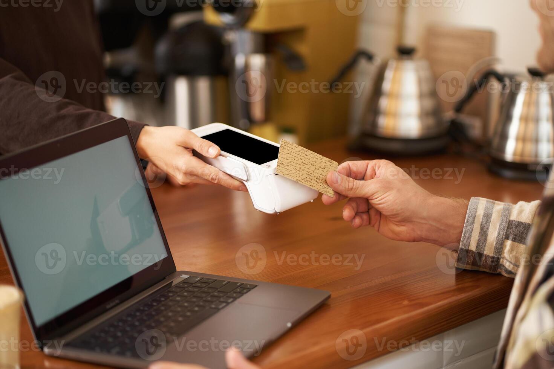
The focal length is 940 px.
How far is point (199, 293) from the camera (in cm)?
117.0
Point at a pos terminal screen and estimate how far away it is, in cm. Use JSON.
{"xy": [244, 146], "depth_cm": 132.5}
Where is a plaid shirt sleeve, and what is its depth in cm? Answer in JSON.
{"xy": [495, 236], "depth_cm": 128.6}
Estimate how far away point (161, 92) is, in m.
2.333
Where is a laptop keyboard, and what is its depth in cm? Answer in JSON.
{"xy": [162, 316], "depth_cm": 111.5}
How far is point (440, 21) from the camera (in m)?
2.015
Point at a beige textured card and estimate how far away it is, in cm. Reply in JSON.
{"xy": [305, 166], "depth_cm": 126.5}
